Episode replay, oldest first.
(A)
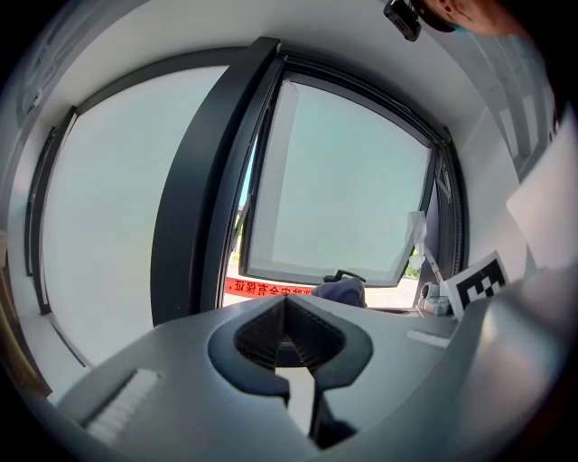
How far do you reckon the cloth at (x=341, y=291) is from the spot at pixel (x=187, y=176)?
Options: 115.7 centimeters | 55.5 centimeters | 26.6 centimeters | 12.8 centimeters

26.6 centimeters

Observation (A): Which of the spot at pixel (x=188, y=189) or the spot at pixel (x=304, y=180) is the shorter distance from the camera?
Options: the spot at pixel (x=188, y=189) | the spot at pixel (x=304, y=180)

the spot at pixel (x=188, y=189)

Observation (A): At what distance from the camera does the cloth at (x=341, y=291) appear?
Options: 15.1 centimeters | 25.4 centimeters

15.1 centimeters

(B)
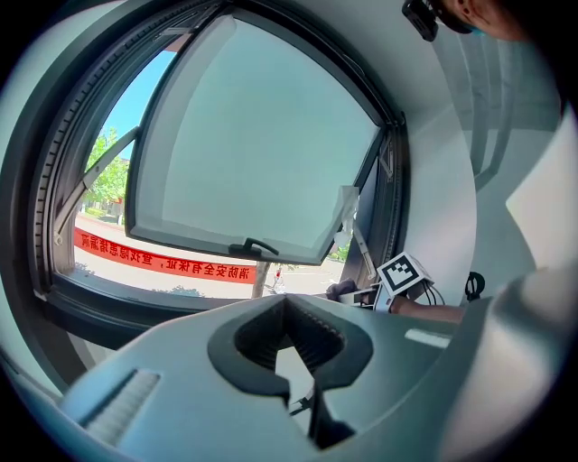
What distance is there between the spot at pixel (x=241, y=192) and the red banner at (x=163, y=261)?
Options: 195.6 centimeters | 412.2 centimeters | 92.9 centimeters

412.2 centimeters

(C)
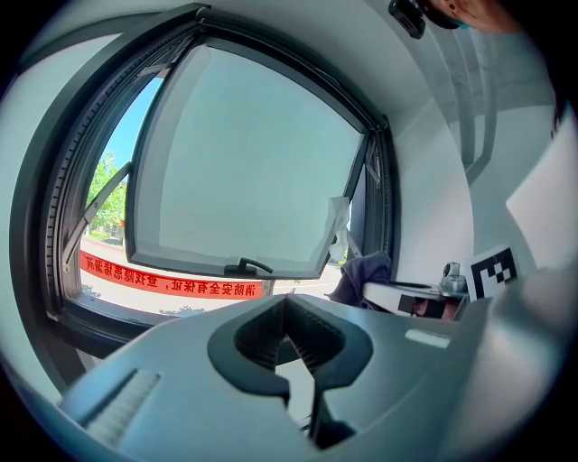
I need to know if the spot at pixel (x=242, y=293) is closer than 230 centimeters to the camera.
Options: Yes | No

No

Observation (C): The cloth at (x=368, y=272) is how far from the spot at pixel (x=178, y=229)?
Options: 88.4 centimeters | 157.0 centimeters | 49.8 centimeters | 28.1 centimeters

49.8 centimeters

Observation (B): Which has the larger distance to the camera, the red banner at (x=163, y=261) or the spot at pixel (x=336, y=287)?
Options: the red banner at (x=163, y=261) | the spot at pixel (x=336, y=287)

the red banner at (x=163, y=261)

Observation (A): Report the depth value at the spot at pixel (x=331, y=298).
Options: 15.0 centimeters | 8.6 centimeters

15.0 centimeters

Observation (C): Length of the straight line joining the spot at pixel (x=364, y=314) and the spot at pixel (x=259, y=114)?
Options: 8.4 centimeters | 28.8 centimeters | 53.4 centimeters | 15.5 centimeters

53.4 centimeters

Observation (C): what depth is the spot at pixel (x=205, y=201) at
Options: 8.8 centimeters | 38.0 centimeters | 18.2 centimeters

38.0 centimeters

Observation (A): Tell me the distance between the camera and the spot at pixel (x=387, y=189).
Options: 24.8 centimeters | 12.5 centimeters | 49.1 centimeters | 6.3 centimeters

49.1 centimeters

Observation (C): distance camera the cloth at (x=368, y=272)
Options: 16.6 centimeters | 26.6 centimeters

16.6 centimeters

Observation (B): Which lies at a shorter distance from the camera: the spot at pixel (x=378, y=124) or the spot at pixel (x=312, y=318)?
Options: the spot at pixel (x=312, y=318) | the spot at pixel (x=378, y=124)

the spot at pixel (x=312, y=318)

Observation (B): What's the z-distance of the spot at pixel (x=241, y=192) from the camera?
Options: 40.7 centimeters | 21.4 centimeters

40.7 centimeters

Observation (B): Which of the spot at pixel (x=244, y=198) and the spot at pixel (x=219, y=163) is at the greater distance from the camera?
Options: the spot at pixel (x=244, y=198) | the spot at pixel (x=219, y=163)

the spot at pixel (x=244, y=198)

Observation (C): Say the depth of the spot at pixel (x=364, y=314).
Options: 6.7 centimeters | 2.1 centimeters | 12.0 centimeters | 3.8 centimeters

6.7 centimeters

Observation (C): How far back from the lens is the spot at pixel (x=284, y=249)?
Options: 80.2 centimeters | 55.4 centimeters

55.4 centimeters

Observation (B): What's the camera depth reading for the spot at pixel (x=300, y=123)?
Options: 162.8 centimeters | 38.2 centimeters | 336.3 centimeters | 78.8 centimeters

38.2 centimeters

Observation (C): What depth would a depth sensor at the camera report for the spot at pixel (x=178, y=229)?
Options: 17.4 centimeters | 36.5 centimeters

36.5 centimeters

